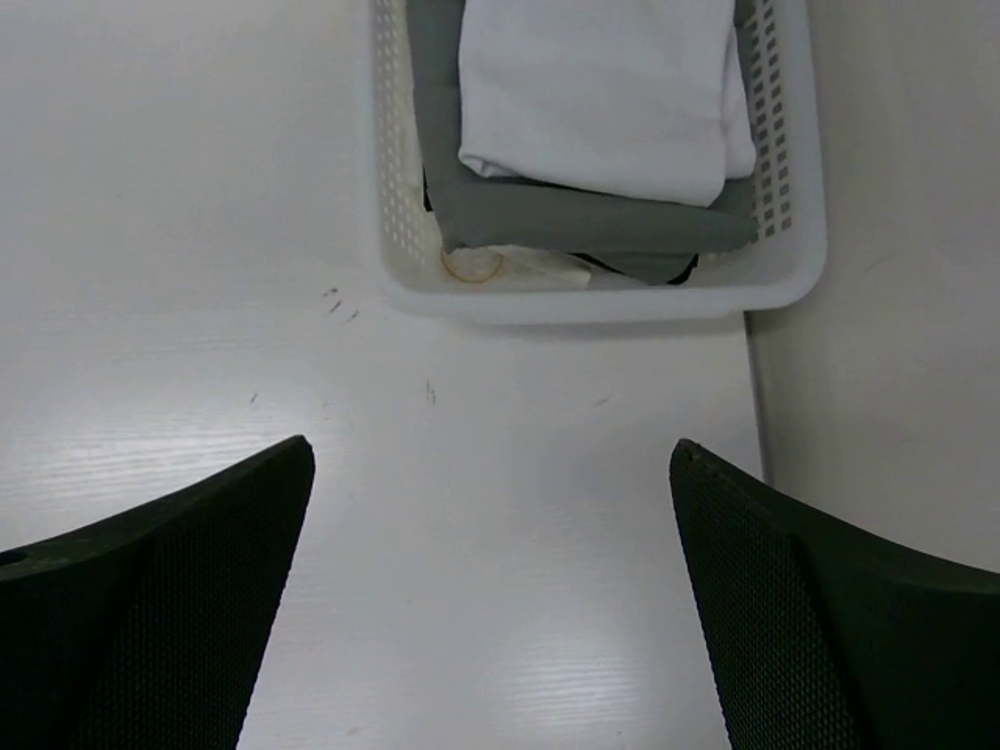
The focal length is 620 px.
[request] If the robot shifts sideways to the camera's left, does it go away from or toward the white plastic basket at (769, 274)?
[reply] away from
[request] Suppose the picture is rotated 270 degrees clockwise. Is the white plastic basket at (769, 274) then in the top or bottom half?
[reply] top
